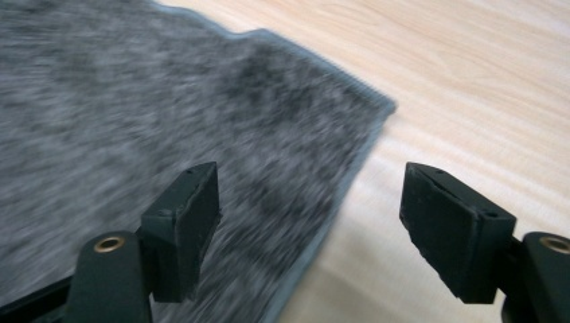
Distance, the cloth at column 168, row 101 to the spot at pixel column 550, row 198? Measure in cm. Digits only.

19.0

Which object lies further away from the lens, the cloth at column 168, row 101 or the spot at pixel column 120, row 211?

cloth at column 168, row 101

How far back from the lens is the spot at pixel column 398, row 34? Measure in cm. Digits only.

17.0

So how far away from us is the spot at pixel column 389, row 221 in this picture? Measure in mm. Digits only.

129

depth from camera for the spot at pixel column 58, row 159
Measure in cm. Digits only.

14.0

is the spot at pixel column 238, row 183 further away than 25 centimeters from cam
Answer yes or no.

No

